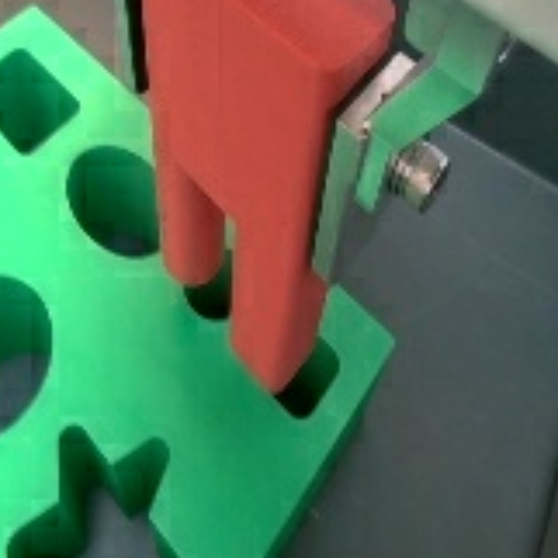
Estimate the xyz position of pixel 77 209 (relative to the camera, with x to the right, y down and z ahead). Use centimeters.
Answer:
(-9.5, -2.4, 24.5)

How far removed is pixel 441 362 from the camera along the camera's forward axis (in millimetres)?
269

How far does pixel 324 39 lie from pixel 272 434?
0.382ft

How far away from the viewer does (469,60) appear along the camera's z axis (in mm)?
92

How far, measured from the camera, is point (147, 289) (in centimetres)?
21.0

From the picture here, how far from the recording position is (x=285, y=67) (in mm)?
106

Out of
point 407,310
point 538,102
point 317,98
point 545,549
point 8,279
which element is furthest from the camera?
point 538,102

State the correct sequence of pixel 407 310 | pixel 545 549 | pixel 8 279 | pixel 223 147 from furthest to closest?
pixel 407 310 → pixel 545 549 → pixel 8 279 → pixel 223 147

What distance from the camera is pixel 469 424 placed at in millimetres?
257

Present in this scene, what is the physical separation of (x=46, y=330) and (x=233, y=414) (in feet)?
0.285

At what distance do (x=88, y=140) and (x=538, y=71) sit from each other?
23.6 cm

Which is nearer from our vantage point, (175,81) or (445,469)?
(175,81)

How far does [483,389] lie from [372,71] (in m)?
0.186

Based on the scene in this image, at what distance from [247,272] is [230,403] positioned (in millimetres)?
56

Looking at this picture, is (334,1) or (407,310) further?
(407,310)

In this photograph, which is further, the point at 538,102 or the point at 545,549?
the point at 538,102

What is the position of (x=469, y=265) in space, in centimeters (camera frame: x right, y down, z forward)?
(9.8, -0.6, 29.5)

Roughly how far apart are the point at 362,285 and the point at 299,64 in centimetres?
18.6

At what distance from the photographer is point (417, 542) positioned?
0.233m

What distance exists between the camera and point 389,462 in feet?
0.805

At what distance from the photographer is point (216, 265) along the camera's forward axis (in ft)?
0.620

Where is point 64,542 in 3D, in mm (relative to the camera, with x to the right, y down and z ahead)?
(-79, 73, 193)

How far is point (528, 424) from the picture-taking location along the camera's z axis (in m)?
0.260
